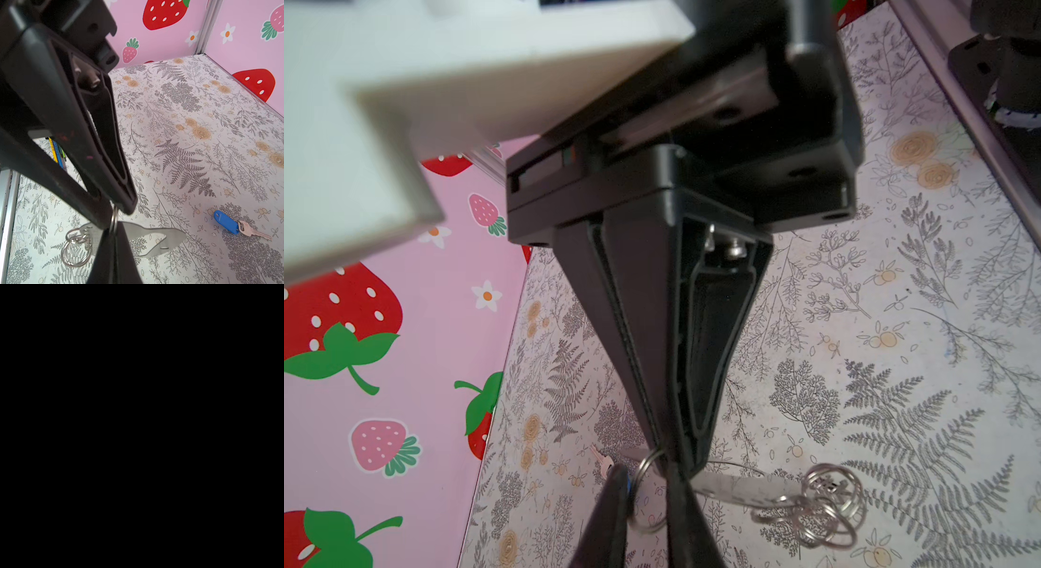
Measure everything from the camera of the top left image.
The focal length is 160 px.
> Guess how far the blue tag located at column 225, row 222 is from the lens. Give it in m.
Around 0.331 m
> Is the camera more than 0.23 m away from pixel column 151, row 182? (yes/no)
Yes
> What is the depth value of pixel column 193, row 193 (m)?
Around 0.367 m
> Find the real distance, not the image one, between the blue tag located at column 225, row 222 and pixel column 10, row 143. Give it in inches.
Around 14.4 in
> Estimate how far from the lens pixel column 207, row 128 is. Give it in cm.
Around 48.5 cm
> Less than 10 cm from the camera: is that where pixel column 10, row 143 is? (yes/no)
Yes
